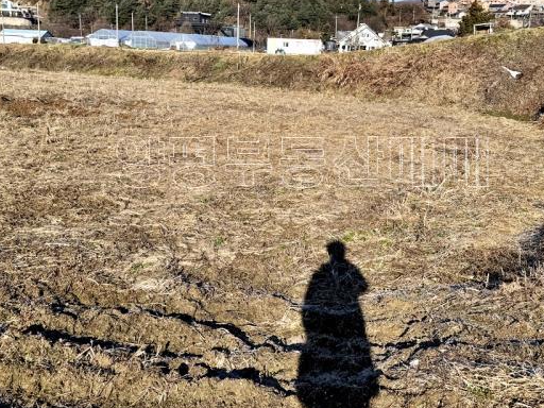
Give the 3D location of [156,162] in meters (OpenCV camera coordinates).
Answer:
(-1.66, -0.62, 7.25)

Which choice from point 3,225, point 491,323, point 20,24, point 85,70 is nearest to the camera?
point 491,323

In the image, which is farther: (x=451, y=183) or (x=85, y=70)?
(x=85, y=70)

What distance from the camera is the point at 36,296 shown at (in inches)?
138

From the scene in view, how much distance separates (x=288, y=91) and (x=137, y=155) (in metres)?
11.2

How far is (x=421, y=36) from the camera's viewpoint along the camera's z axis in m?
49.8

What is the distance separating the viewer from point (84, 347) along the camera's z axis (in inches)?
115

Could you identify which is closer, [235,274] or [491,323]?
[491,323]

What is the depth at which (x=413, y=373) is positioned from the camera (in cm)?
273

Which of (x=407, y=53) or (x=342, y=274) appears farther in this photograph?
(x=407, y=53)

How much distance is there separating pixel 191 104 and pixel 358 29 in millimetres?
45476

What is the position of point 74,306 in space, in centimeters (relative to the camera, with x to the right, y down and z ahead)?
(-129, 67, 342)

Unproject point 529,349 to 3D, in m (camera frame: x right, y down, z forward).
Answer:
(1.48, 0.83, 2.83)

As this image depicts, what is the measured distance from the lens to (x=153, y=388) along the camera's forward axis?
267cm

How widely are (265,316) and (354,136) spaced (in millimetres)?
6856

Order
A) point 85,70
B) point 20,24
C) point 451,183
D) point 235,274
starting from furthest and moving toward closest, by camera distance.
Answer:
point 20,24 > point 85,70 > point 451,183 > point 235,274

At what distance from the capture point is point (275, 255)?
4.35 m

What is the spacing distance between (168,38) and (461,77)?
41441 millimetres

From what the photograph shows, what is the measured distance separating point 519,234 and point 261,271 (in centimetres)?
263

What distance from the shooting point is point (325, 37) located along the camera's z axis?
203 ft

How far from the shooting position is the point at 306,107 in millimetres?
13773

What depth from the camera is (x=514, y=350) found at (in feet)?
9.32

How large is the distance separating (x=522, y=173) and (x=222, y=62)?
17.2 m
